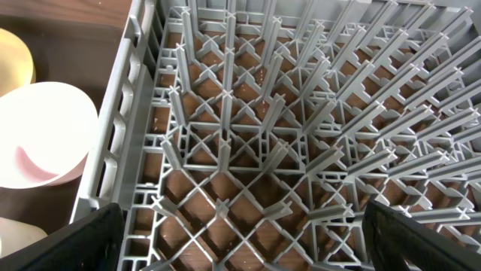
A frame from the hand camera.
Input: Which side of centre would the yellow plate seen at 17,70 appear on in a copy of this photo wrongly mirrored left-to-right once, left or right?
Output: right
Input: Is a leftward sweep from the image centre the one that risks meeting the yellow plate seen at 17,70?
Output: yes
